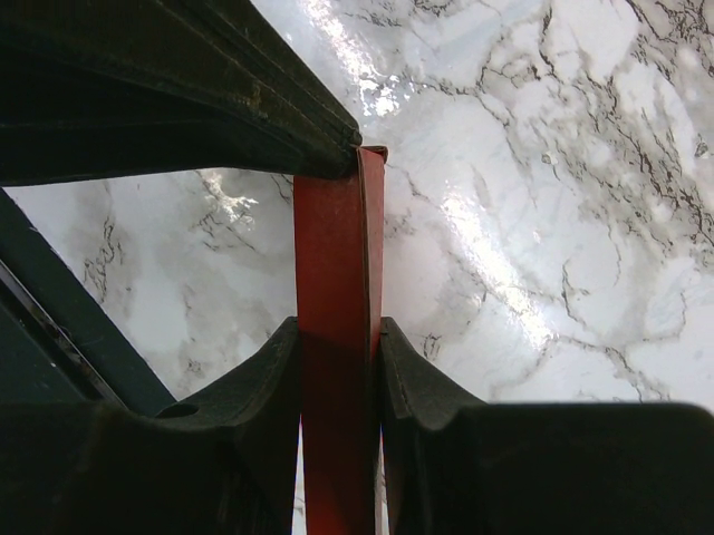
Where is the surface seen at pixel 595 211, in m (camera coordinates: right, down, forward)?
(0.108, -0.027, 0.200)

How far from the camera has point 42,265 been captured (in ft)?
0.687

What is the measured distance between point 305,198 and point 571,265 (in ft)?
0.480

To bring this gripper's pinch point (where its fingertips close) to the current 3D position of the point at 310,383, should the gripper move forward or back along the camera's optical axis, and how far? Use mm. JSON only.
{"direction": "back", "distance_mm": 20}

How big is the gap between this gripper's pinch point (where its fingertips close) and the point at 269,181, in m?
0.085

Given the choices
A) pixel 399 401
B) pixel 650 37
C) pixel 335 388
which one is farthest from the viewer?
pixel 650 37

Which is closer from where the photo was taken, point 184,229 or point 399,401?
point 399,401

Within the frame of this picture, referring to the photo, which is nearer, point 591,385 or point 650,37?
point 650,37

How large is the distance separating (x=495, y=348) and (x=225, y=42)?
7.32 inches

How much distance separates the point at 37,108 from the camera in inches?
2.75

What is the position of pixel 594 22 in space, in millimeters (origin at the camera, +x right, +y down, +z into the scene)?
(100, -105, 184)

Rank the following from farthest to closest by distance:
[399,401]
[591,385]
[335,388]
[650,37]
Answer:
[591,385]
[650,37]
[335,388]
[399,401]

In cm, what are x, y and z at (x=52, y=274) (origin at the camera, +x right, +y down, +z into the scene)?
(-14.9, 0.2, 21.0)

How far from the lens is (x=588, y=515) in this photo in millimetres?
29

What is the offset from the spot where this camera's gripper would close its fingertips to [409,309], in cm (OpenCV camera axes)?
(3.0, -0.1, 6.1)

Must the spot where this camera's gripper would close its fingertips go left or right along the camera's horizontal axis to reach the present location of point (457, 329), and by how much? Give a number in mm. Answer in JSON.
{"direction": "right", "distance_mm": 53}

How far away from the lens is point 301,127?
85 mm

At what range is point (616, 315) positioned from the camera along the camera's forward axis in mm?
211

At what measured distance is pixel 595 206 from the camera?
20.0 centimetres

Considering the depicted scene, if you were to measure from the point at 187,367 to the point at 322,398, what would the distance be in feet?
0.383

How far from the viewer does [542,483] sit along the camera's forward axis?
0.098ft

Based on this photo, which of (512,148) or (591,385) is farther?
(591,385)

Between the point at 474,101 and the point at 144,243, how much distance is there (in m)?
0.164

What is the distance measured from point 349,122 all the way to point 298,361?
6.3cm

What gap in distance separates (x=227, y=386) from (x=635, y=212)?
19.7 centimetres

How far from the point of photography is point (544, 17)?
7.23 inches

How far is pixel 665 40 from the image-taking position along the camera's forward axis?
0.608ft
